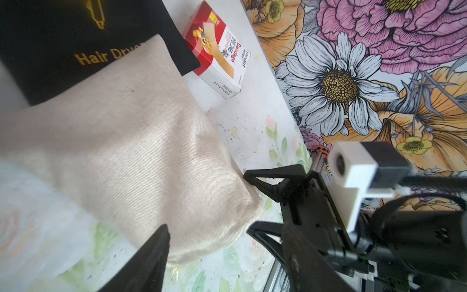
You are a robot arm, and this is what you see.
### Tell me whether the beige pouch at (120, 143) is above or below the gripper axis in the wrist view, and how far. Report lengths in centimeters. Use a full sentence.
In the wrist view, the vertical jog that puts the tool tip in line with the beige pouch at (120, 143) is 1.5 cm up.

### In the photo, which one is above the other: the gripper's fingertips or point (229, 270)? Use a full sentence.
The gripper's fingertips appear above point (229, 270) in the photo.

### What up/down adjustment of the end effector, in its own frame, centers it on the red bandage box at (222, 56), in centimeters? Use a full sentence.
To line the gripper up with the red bandage box at (222, 56) in its own frame, it must move 8.2 cm up.

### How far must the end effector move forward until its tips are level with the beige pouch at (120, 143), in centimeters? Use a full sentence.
In the pointing direction, the distance still to close between the jaws and the beige pouch at (120, 143) is 7.7 cm.

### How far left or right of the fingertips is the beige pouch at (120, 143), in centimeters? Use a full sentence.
The TCP must translate sideways to align with the beige pouch at (120, 143), by 10.3 cm to the left.

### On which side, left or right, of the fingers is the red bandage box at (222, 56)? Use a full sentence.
The side of the gripper that the red bandage box at (222, 56) is on is the left.

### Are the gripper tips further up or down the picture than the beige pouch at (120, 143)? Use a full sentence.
The gripper tips are further down in the picture.

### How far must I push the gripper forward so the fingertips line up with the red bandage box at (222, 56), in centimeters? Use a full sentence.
The approach depth from the fingertips to the red bandage box at (222, 56) is about 28.7 cm.

